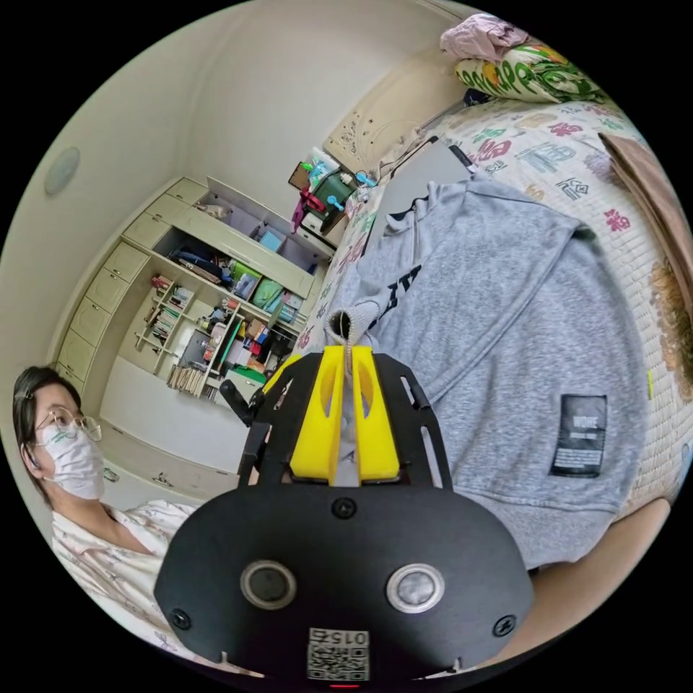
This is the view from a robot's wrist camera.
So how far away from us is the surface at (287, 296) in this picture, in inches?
137.6 inches or so.

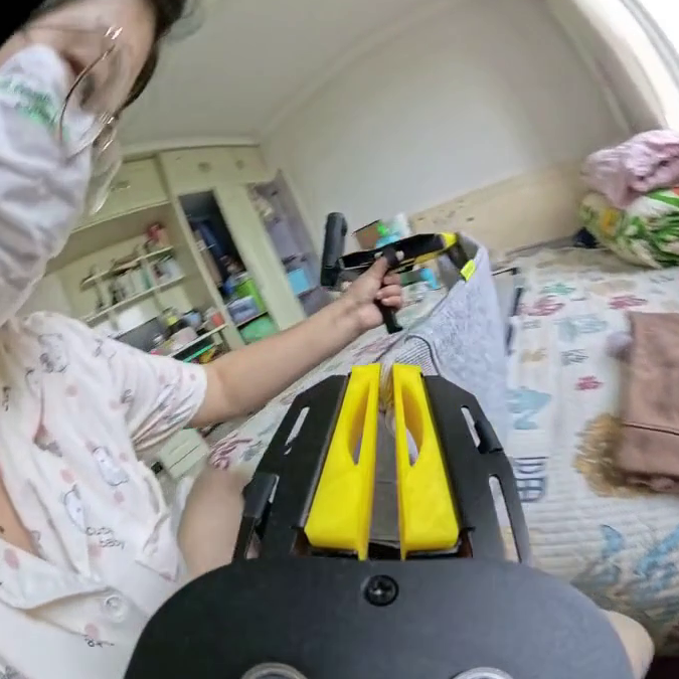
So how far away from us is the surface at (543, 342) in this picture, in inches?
30.7 inches or so.

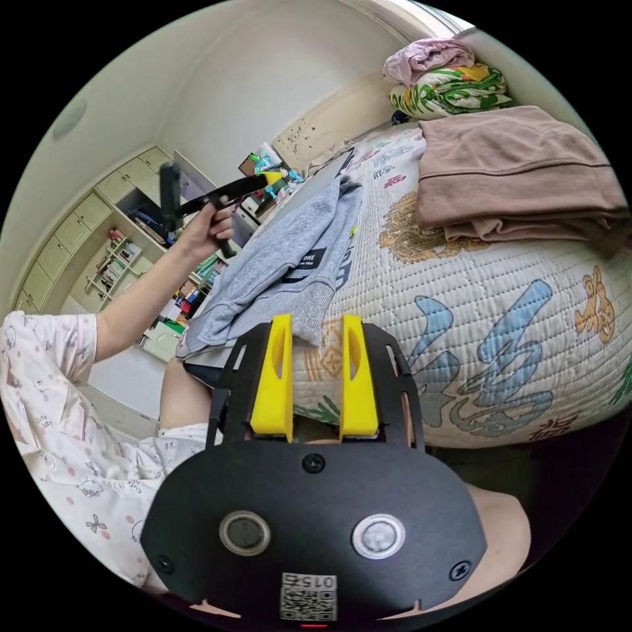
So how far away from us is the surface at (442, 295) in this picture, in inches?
6.4 inches or so.

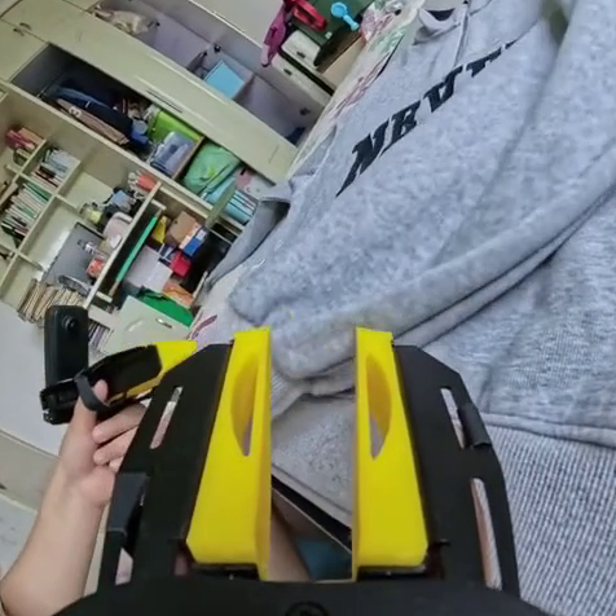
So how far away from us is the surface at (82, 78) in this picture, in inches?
109.5 inches or so.

